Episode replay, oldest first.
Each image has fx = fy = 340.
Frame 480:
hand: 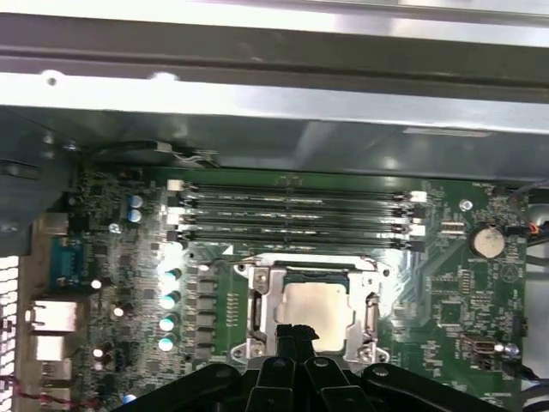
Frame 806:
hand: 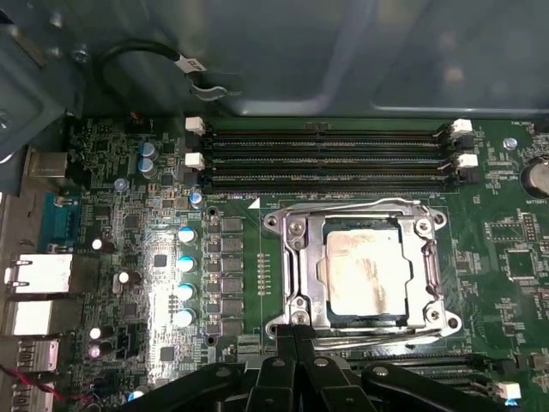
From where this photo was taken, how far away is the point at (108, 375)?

0.163 m.

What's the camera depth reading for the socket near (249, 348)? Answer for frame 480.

0.215 m.

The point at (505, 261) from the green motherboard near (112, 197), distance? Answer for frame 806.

0.221 m.

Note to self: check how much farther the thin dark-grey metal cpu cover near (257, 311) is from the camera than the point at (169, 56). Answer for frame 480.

0.144 m.

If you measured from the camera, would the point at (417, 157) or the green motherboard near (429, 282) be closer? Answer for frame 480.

The point at (417, 157).

